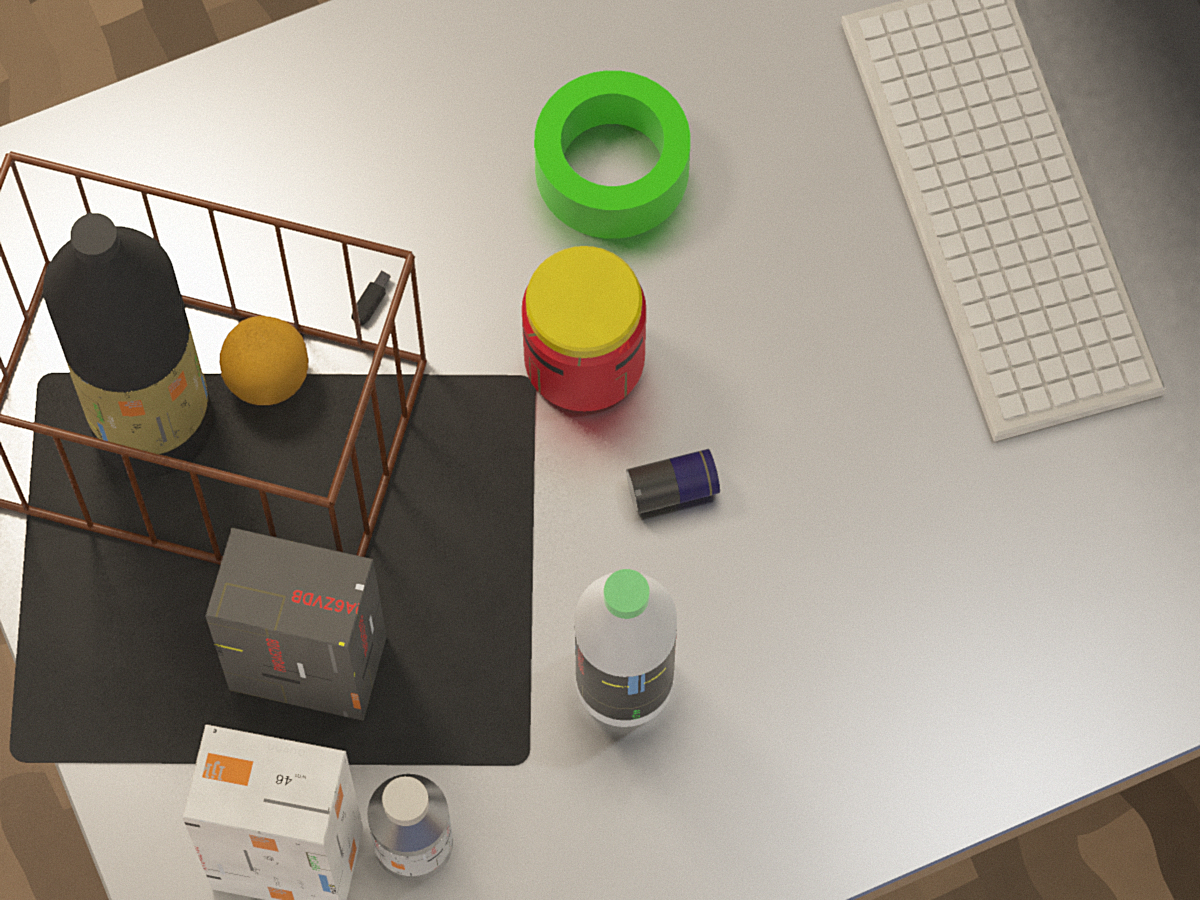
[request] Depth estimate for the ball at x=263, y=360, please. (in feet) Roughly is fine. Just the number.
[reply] 8
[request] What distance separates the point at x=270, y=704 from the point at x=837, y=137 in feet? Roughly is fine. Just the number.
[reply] 2
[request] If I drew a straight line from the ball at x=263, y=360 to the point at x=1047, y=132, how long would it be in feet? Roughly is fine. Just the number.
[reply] 2
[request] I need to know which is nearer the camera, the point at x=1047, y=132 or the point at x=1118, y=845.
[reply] point at x=1047, y=132
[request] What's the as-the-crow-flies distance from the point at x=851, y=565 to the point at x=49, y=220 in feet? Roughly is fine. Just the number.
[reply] 2
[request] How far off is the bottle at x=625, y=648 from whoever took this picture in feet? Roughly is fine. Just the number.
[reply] 7
